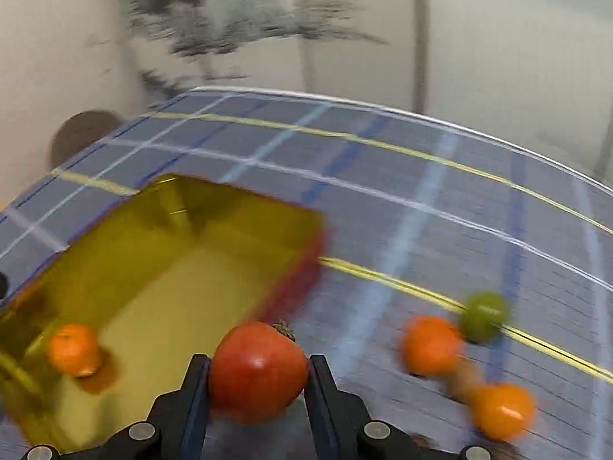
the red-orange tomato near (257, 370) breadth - 1 in.
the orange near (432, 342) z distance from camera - 7 in.
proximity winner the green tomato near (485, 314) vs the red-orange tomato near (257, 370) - The red-orange tomato.
